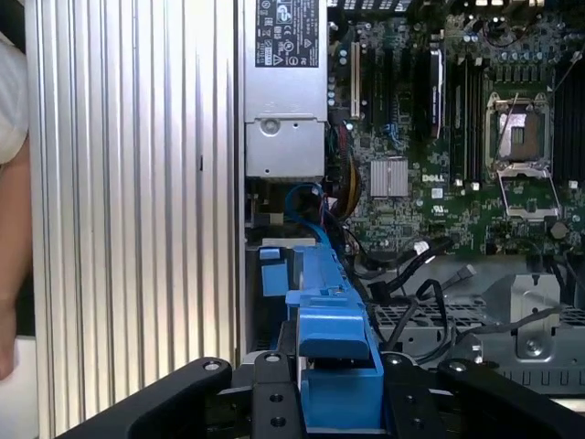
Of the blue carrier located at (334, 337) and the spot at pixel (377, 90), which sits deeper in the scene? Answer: The spot at pixel (377, 90).
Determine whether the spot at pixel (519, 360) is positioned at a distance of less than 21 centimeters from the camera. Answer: no
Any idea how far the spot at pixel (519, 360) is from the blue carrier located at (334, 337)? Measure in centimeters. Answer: It's about 35.0 centimeters.
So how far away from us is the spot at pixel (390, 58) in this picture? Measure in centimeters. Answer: The camera is 42.0 centimeters from the spot at pixel (390, 58).
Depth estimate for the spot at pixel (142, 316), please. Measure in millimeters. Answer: Estimated at 467 millimeters.
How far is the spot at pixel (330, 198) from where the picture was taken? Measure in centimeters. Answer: Approximately 39.3 centimeters.
